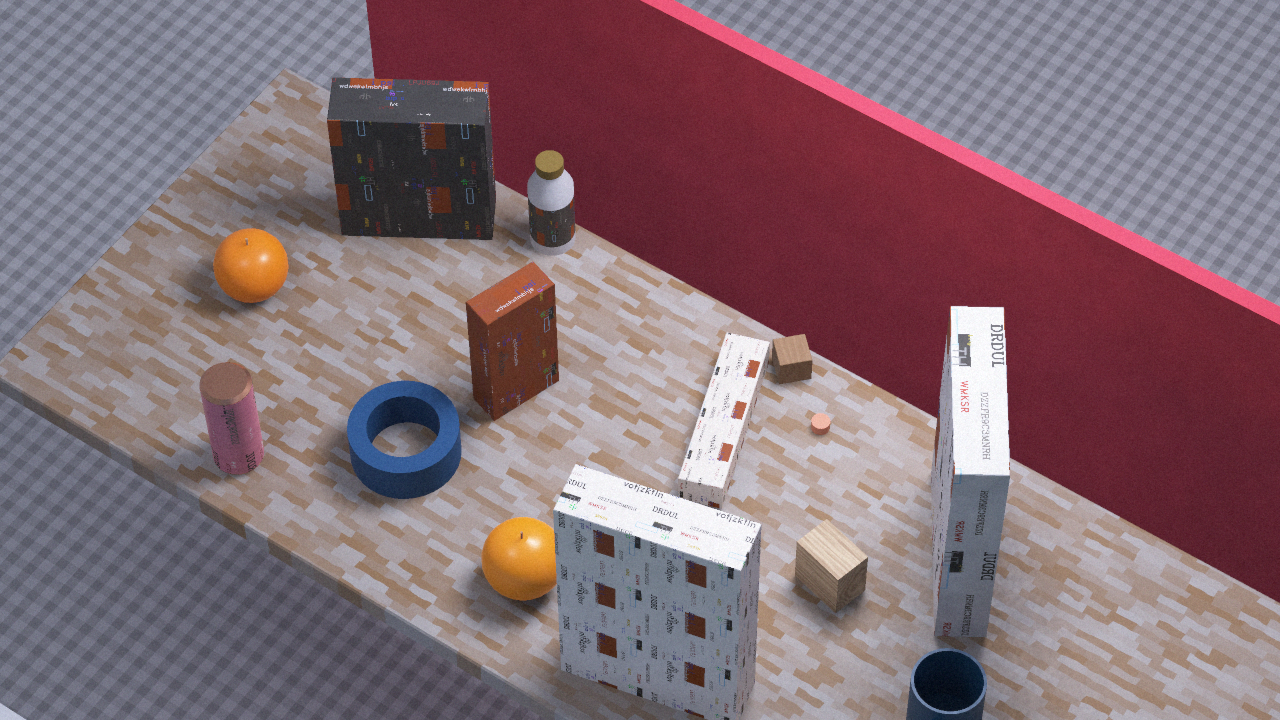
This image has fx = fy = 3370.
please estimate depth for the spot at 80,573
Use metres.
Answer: 4.23
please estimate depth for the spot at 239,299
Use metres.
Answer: 3.59
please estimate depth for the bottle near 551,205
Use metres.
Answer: 3.58
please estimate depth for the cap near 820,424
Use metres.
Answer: 3.51
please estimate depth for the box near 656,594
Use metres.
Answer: 3.16
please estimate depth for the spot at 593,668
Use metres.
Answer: 3.32
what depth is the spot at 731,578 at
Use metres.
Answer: 3.09
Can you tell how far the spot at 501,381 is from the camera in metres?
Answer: 3.48
